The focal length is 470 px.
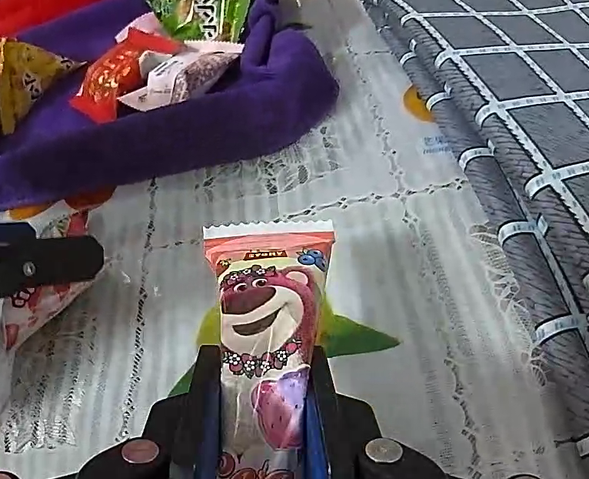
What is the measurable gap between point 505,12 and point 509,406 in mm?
223

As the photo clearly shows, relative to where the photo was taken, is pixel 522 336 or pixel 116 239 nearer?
pixel 522 336

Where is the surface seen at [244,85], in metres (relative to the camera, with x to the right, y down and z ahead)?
(-0.023, -0.073, 0.217)

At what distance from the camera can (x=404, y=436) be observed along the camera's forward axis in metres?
0.145

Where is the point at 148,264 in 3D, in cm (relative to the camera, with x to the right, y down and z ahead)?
(-6.8, 1.2, 21.4)

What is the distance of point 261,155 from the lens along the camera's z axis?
9.46 inches

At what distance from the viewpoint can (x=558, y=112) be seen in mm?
180

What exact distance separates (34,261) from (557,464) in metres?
0.196

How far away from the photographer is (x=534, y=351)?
0.496 ft

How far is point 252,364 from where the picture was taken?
104mm

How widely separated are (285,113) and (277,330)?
0.145m

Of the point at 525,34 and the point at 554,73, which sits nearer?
the point at 554,73

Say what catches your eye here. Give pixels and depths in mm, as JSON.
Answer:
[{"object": "bear-print stick pack", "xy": [264, 332], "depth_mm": 109}]

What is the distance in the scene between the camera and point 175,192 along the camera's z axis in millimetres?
238

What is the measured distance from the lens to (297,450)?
0.097m

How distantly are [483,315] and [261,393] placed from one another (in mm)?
103

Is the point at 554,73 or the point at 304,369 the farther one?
the point at 554,73

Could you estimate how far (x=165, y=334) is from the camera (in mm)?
188
